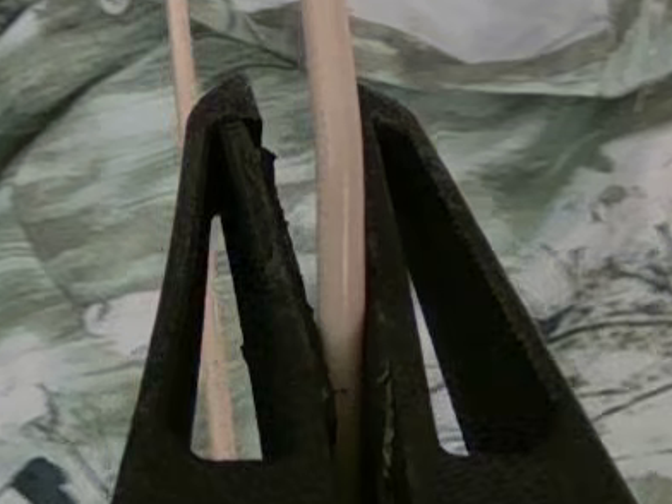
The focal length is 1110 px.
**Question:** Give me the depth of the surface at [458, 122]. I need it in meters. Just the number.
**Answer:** 0.343

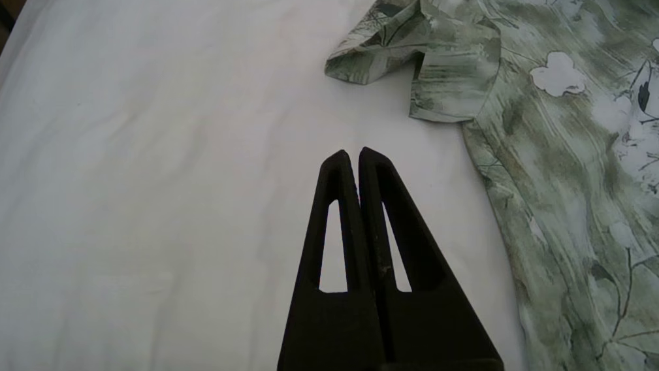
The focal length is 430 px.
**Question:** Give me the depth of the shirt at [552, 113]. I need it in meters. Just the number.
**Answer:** 0.294

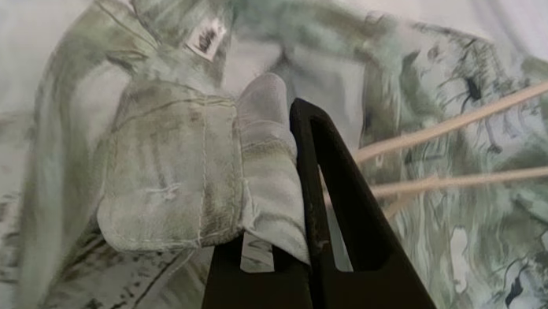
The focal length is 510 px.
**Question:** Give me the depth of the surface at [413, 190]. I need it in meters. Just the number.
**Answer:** 0.361

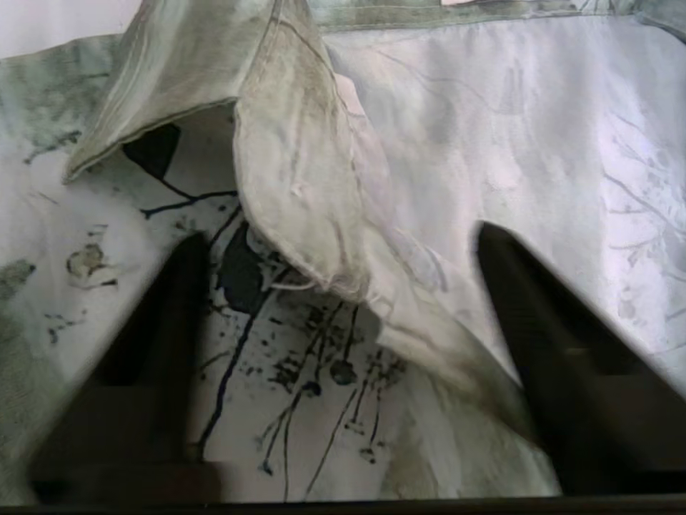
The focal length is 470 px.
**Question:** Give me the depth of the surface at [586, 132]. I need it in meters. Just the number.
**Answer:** 0.169

